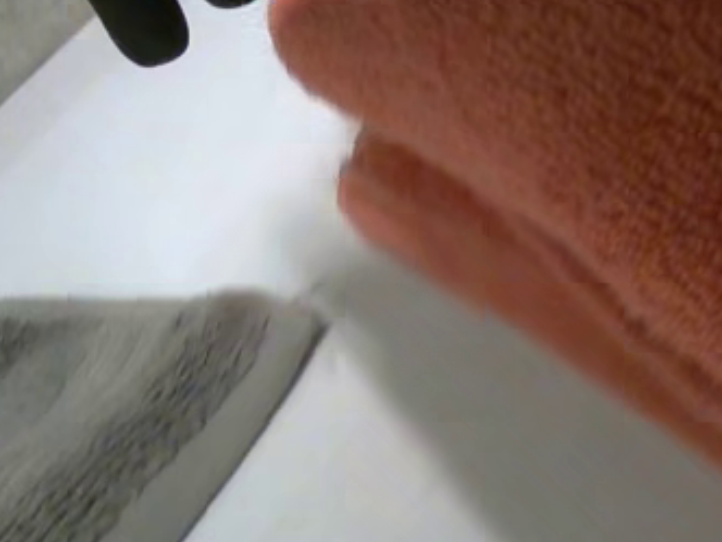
Query: What is the direct line distance between the point at (288, 116) and the point at (316, 449)? (in mm) Roughly is fine.
Result: 145 mm.
Query: Does the point at (153, 186) or the point at (316, 449) sit farther from the camera?
Result: The point at (153, 186).
Query: I'd like the distance from the camera to the point at (477, 525). (in mm) Roughly is fine.
Result: 156 mm.
Query: What's the camera depth reading for the point at (90, 218)? (in mm) Roughly is fine.
Result: 357 mm.
Query: Compute the depth of the point at (288, 116) in camera coordinates. (in mm) Roughly is fine.
Result: 300 mm.
Query: When you look at this photo, can you tell me which of the two, the point at (77, 92) or the point at (462, 497), is positioned farther away from the camera that took it?
Result: The point at (77, 92).
